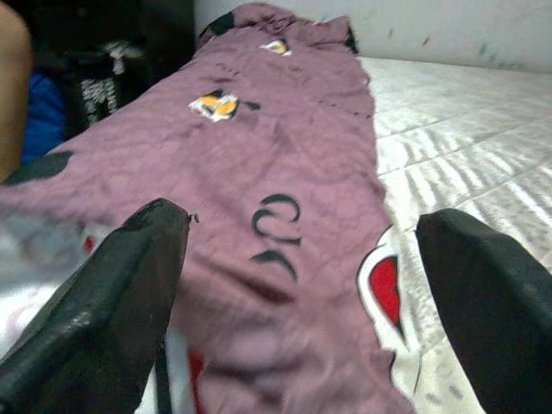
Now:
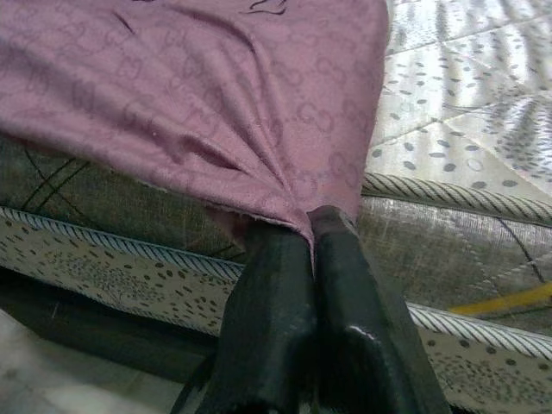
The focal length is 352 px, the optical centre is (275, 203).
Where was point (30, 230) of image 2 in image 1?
out of view
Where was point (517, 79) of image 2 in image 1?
out of view
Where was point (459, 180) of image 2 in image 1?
out of view
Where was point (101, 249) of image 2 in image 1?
out of view
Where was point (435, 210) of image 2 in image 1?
out of view
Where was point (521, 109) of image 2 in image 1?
out of view
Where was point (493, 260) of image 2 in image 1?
out of view
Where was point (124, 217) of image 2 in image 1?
out of view
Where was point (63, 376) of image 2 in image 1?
out of view
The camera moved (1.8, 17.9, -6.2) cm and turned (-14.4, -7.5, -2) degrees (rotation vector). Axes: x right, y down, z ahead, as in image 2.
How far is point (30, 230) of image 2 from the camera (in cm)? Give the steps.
Same point in image 1: out of view, so can't triangulate
Depth by eye ~ 27.0 cm
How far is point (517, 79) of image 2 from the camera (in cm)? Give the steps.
Same point in image 1: out of view, so can't triangulate
Depth by eye ~ 26.4 cm
